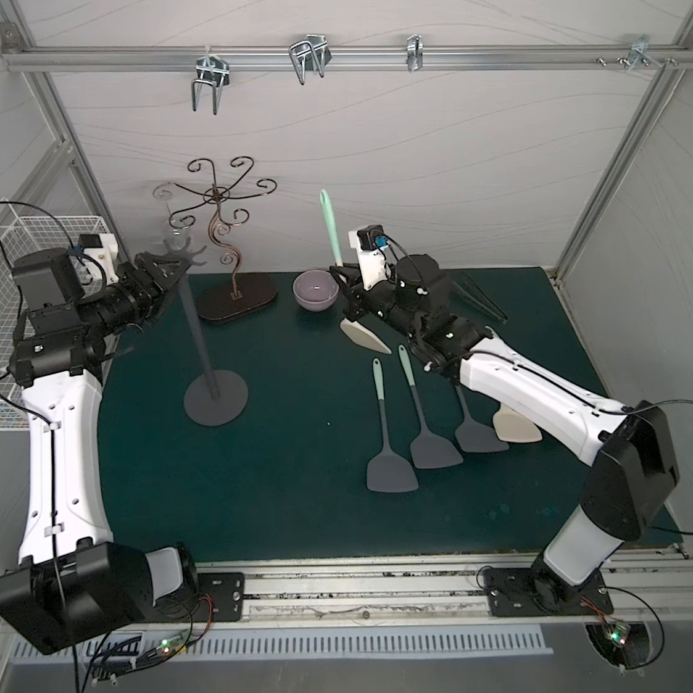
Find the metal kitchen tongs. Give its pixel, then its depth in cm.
(503, 317), 114.3 cm
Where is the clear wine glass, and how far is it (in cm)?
(163, 191), 93.7 cm
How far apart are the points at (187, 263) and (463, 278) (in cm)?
79.1
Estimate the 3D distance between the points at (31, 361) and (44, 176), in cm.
53.0
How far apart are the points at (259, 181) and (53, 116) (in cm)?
41.9
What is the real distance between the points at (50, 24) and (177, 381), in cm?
71.1
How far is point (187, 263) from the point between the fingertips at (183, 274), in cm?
3.9
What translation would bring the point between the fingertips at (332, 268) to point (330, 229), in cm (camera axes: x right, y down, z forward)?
-0.3, -5.8, -4.3
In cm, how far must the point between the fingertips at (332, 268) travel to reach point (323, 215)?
9.4
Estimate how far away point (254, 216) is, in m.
0.884
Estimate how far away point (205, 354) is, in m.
0.875
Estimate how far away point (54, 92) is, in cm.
87.6
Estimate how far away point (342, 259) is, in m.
0.749
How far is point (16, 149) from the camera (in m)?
0.829
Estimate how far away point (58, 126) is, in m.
0.910
